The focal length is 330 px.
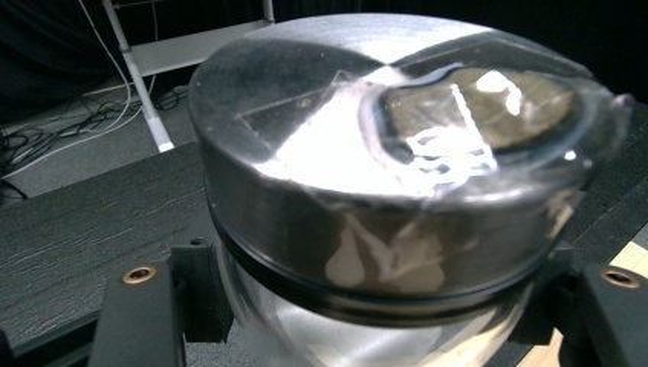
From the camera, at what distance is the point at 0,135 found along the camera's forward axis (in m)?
1.593

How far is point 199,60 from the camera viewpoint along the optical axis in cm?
163.5

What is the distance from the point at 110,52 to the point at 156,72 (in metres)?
0.291

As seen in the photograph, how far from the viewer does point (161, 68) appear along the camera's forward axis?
157.2 centimetres

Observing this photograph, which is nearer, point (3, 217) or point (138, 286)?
point (138, 286)

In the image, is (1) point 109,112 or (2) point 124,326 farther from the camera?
(1) point 109,112

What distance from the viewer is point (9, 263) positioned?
15.0 cm

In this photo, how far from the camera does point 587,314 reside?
62 millimetres

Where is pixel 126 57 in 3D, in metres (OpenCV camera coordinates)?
(-0.893, -0.570, 1.483)

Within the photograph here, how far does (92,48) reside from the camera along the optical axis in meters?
1.612

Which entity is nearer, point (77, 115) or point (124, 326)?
point (124, 326)

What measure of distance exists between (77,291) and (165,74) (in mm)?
1970

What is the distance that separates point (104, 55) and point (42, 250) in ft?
6.292

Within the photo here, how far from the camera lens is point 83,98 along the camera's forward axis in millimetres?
1754

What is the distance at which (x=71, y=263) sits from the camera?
15.0 centimetres

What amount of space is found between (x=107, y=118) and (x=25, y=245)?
1.966 meters

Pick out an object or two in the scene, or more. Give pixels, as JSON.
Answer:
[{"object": "steel-lidded jar", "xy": [382, 190]}]

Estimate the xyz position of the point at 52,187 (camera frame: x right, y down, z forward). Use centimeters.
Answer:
(-115.3, 1.5, 139.7)
